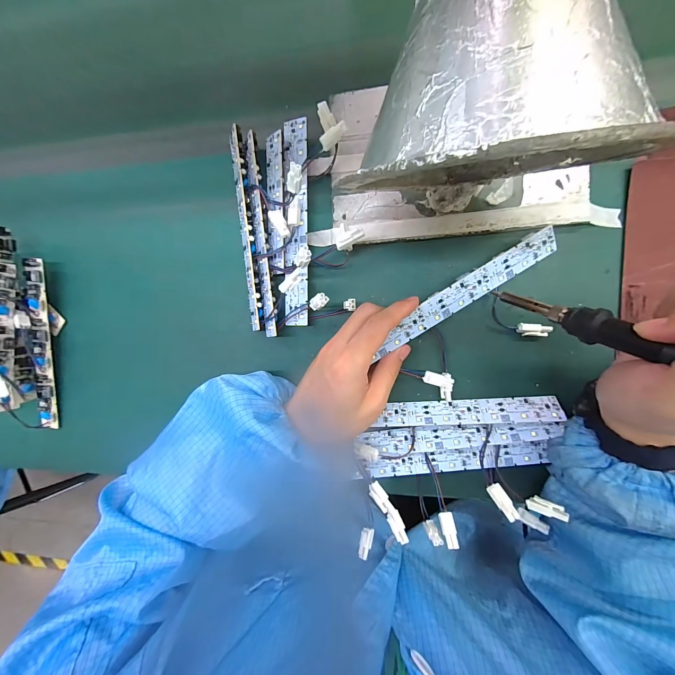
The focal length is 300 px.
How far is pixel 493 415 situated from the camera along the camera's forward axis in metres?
0.263

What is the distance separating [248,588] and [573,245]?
1.420ft

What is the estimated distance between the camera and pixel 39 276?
32.1cm

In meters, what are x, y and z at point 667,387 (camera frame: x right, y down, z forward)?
(0.157, 0.024, 0.143)

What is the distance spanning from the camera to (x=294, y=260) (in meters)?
0.289

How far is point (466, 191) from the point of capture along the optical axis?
0.259 meters

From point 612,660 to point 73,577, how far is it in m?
0.442

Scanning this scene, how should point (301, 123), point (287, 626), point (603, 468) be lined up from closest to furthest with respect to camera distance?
1. point (603, 468)
2. point (287, 626)
3. point (301, 123)

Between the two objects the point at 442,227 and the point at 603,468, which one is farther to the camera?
the point at 442,227

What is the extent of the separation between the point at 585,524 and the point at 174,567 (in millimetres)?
328

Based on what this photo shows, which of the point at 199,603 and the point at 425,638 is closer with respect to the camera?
the point at 425,638

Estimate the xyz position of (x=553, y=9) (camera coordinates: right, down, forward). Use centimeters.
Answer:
(8.1, -12.3, 11.2)

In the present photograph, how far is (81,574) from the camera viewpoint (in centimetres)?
27.1

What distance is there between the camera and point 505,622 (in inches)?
10.43

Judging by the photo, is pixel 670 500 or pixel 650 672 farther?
pixel 650 672

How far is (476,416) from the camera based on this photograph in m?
0.265

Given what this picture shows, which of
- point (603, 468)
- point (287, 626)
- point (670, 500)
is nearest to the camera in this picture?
point (670, 500)

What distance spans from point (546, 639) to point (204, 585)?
0.299 metres

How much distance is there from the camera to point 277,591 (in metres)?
0.280

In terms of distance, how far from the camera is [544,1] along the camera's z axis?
11.3 centimetres

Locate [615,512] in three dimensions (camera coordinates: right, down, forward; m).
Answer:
(0.179, 0.113, 0.193)

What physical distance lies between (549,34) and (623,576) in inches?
12.27

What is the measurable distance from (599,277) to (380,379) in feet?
0.690
